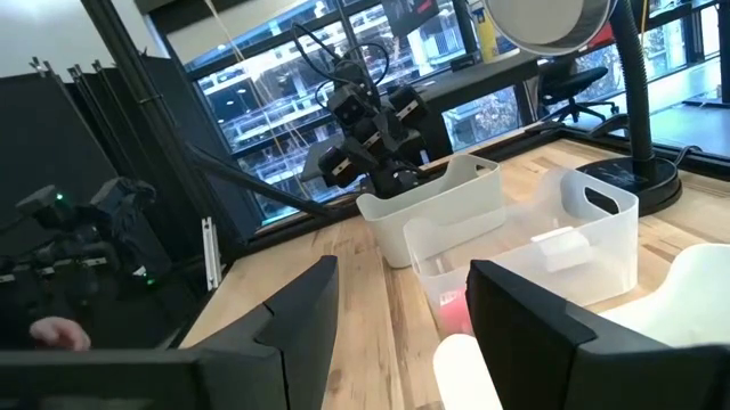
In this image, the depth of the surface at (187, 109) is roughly three hundred twenty-four centimetres.
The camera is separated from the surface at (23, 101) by two hundred eight centimetres.
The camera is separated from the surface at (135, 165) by two hundred fifty-six centimetres.
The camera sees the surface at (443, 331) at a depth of thirty-six centimetres.
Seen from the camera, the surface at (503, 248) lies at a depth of forty-four centimetres.
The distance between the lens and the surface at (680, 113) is two hundred ninety-one centimetres.
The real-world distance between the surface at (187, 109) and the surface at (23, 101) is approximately one hundred twenty-three centimetres.
